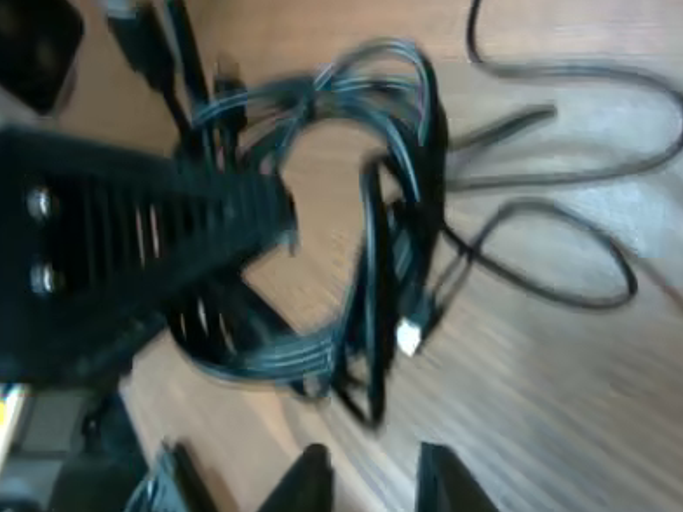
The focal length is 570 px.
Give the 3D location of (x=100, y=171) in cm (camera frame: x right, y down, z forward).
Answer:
(-6.2, -2.2, 15.2)

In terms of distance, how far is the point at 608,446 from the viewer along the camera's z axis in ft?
0.662

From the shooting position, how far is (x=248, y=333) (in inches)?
5.85

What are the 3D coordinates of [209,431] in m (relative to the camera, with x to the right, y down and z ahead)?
(-0.106, 0.143, 0.466)

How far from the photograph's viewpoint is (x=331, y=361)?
0.429ft

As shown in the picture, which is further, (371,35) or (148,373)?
(148,373)

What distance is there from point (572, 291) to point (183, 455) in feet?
1.224

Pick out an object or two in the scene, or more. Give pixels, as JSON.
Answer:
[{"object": "coil", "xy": [361, 145]}]

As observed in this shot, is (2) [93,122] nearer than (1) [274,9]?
No

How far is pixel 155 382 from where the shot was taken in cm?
59.0

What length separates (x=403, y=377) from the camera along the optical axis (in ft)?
0.980

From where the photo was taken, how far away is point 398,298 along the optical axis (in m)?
0.122

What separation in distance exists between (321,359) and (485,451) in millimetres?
147

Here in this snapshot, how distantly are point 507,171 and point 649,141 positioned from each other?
0.070 meters

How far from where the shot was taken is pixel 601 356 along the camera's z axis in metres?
0.213

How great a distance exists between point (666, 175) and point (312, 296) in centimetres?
23.9

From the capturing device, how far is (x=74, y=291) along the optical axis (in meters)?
0.144
